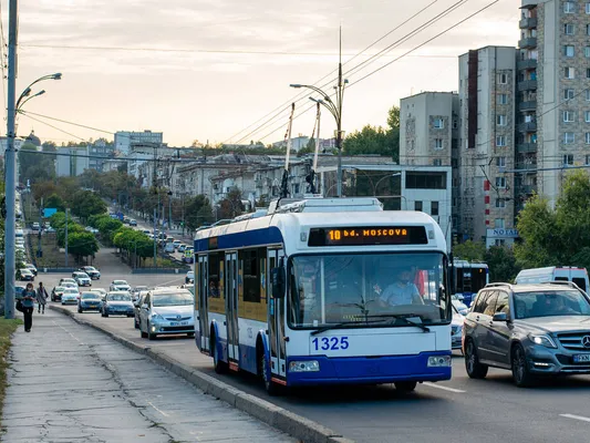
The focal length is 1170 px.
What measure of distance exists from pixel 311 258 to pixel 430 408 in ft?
8.37

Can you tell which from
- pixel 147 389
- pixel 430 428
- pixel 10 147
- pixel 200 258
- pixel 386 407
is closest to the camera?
pixel 430 428

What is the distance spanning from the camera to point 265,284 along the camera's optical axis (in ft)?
56.9

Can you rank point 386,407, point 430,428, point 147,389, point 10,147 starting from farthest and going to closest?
point 10,147 → point 147,389 → point 386,407 → point 430,428

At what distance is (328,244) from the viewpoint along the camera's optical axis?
1597 centimetres

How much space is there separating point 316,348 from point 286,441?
3922mm

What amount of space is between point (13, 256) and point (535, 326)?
30341 millimetres

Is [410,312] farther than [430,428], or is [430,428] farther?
[410,312]

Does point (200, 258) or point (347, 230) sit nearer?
point (347, 230)

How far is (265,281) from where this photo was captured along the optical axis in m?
17.4

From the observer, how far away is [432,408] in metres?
15.3

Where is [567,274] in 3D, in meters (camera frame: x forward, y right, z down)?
(48.99, 11.44, 2.21)

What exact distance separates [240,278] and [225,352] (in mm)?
2083

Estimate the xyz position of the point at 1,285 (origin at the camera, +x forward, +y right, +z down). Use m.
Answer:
(65.70, -16.43, 3.56)

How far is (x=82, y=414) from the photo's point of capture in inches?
581

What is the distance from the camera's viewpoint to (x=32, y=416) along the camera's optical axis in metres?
14.5

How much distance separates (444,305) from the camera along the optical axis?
15938 millimetres

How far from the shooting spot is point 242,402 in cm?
1466

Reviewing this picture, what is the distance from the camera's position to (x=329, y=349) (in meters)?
15.6

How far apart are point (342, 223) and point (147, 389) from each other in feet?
15.1

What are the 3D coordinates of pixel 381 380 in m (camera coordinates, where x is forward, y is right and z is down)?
(15.67, 1.16, 2.13)

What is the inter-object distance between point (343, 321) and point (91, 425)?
12.4 ft

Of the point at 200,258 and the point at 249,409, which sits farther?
the point at 200,258
